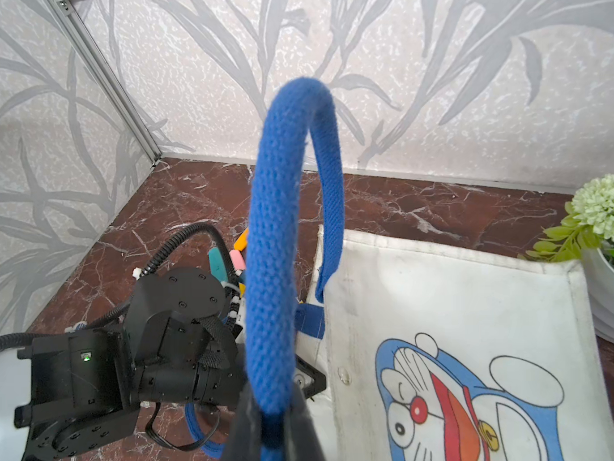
Between the spot at (97, 289) and the spot at (604, 35), the greater distance from the camera belongs to the spot at (97, 289).
Between the spot at (126, 273) and the spot at (173, 388), the greater distance from the camera belongs to the spot at (126, 273).
Looking through the camera, the spot at (381, 111) is about 561 mm away.
The camera is separated from the spot at (553, 152) by 535 mm.
